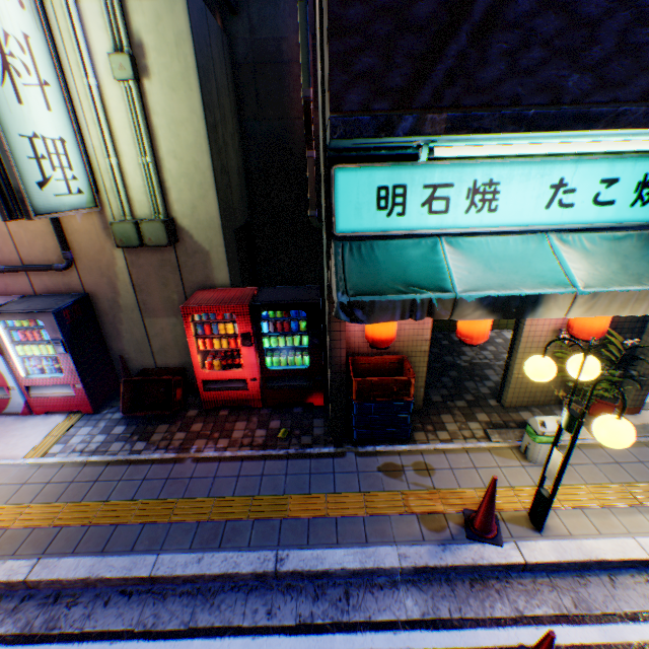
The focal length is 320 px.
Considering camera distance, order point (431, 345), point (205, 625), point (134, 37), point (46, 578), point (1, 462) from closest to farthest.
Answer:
point (205, 625)
point (46, 578)
point (134, 37)
point (1, 462)
point (431, 345)

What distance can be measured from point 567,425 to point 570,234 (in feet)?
7.29

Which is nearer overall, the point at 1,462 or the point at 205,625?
the point at 205,625

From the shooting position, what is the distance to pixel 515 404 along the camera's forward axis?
5895 mm

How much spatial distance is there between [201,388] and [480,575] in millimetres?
4860

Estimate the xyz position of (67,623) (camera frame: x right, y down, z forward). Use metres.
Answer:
(-2.66, 3.10, 3.36)

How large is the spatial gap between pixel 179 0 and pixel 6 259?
16.8 feet

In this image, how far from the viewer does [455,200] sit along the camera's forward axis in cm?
370

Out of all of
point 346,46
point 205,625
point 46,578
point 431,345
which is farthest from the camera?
point 431,345

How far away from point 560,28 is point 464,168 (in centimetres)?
134

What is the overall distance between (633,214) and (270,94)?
6.78 m

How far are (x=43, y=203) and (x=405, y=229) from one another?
457 centimetres

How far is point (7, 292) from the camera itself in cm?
605

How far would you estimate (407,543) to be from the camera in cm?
379

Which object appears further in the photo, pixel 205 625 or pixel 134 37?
pixel 134 37

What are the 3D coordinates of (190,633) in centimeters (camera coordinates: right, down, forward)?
(-135, 311, 327)

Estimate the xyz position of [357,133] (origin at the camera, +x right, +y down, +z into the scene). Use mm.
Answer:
(259, -1503, 2551)

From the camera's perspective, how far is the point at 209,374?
577 centimetres

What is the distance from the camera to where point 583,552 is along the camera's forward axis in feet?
12.0

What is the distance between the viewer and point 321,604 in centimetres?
344

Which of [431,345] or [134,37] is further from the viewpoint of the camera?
[431,345]

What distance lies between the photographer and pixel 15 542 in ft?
12.9

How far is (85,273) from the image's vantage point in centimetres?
593
